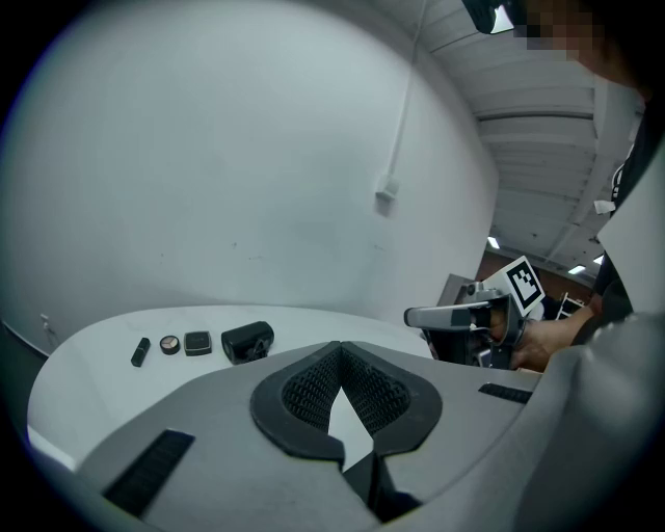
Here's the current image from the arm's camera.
What's the camera's distance to point <284, 289>? Tell me briefly.
Answer: Close to 23.3 in.
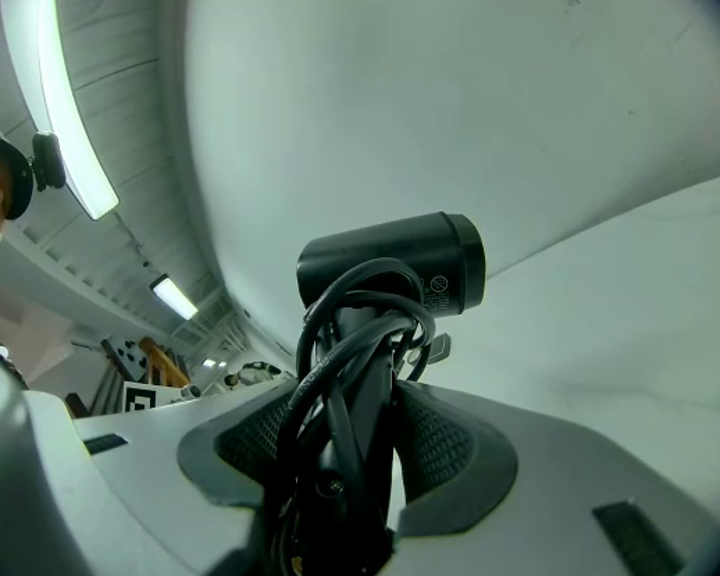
What's the camera's distance to point <263, 159>? Tell me briefly.
Answer: Close to 25.7 in.
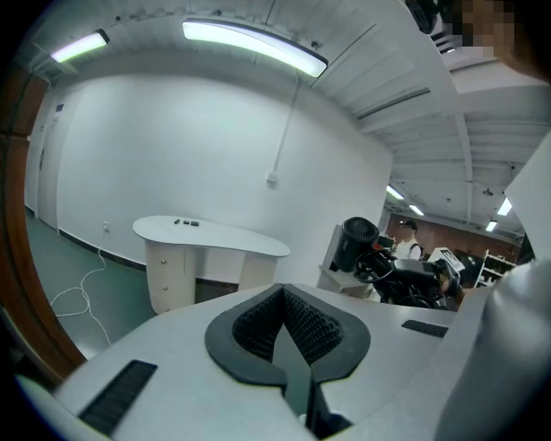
What's the camera's distance to point <315, 146>? Tell me briefly.
Answer: Close to 55.9 in.
